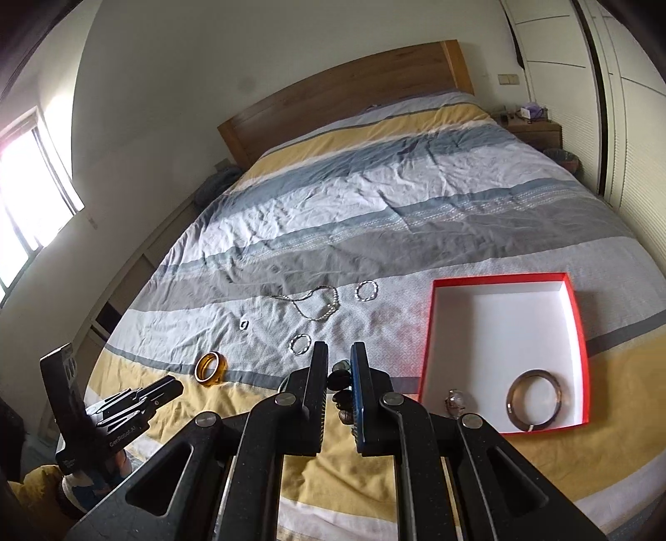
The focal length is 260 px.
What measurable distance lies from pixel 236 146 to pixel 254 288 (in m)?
1.715

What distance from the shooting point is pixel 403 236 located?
1.656 feet

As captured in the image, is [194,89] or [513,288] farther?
[194,89]

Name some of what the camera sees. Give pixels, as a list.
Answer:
- window (25, 200)
- dark bead bracelet (340, 379)
- grey bangle (534, 400)
- nightstand (535, 125)

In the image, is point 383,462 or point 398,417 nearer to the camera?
point 398,417

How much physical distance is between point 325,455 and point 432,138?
1.144 m

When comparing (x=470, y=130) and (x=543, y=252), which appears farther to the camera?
(x=470, y=130)

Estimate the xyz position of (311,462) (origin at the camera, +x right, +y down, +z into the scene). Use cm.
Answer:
(-3.4, 22.8, 26.9)

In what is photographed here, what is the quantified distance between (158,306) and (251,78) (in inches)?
66.18

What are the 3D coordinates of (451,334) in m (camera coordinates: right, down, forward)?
(0.151, 0.068, 0.318)

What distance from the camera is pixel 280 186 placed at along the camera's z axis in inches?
44.60

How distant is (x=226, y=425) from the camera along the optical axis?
0.215 ft

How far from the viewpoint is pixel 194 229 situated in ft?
3.811

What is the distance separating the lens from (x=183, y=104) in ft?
4.764

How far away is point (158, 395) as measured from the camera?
196 millimetres

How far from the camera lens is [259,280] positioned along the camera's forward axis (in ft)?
1.966

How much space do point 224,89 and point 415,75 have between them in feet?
4.525

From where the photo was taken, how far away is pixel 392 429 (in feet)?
0.233
